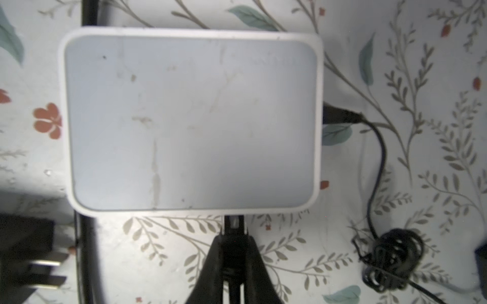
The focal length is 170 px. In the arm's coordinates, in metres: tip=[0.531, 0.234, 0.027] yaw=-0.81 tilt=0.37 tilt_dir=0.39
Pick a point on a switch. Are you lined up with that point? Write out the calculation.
Switch: pixel (189, 118)
Going straight down, the gripper lands at: (232, 245)
Error right in the image: about -0.020 m
Error up in the image: about 0.065 m
Image right, in the arm's axes = (cos(yaw), sin(yaw)) = (cos(-0.81), sin(-0.81)) = (0.689, -0.724)
Image up, in the arm's axes = (-sin(yaw), cos(yaw)) = (0.724, 0.689)
Move = error right * image right + error up * image up = -0.020 * (0.689, -0.724) + 0.065 * (0.724, 0.689) = (0.033, 0.059) m
Target = tip + move = (0.531, 0.234) + (0.033, 0.059) = (0.564, 0.293) m
Distance to move = sqrt(0.033^2 + 0.059^2) = 0.068 m
Lined up (within 0.02 m)? 0.068 >= 0.02, so no
